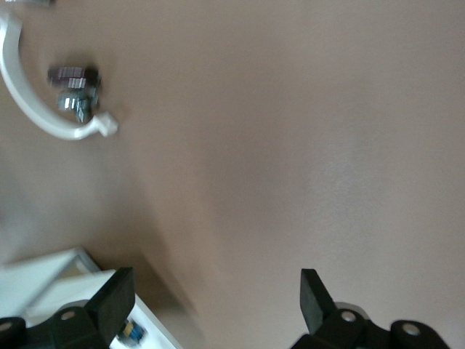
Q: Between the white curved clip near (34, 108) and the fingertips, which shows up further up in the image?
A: the white curved clip near (34, 108)
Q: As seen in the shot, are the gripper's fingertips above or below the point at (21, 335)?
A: above
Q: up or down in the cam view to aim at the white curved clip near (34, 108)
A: up
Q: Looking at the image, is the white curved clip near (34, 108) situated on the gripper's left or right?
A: left
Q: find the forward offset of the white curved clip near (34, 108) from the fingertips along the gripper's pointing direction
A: approx. 10.4 inches
